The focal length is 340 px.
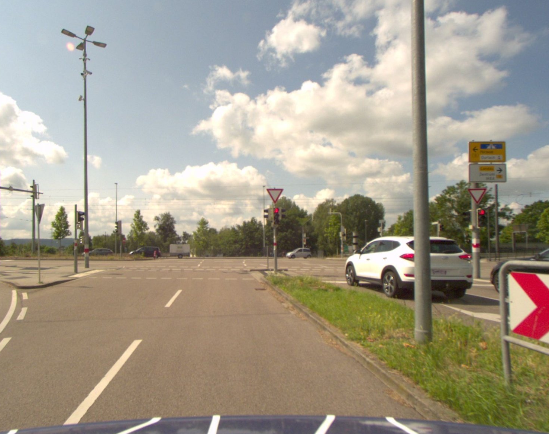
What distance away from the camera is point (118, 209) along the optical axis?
5271 cm

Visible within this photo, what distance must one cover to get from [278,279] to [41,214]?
903cm

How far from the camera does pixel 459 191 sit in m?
80.1

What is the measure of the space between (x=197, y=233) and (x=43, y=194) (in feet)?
110

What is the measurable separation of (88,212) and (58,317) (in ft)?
45.6

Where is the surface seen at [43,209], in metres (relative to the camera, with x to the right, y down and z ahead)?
(-8.68, -0.30, 11.38)

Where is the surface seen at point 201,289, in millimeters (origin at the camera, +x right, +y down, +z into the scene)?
(-2703, 2575, 11608)

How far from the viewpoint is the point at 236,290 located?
9501 mm

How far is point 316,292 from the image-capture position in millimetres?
7891

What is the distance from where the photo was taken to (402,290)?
9641 mm

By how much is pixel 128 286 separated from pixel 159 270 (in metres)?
6.58

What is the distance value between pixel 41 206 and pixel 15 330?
714cm

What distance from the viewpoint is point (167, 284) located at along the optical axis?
12581mm

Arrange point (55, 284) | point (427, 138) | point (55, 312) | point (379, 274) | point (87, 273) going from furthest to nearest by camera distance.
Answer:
point (87, 273) → point (55, 284) → point (379, 274) → point (55, 312) → point (427, 138)

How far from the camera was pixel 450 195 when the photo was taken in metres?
81.5

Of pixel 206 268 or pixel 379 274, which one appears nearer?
pixel 379 274

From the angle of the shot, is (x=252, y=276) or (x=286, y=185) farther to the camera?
(x=286, y=185)

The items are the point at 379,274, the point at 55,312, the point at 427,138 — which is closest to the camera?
the point at 427,138

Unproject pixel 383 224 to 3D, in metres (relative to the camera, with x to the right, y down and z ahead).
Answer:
(9.39, 0.83, 32.90)

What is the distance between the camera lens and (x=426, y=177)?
4.72 m

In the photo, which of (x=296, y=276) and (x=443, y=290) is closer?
(x=443, y=290)

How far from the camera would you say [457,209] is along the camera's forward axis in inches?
3156

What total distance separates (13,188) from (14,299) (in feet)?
52.8
